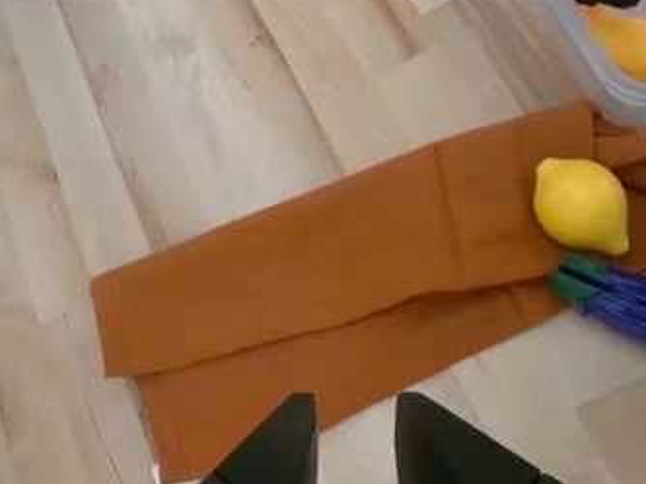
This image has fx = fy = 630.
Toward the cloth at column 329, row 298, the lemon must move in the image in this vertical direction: down.
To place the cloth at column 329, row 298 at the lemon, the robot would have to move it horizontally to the right in the image.
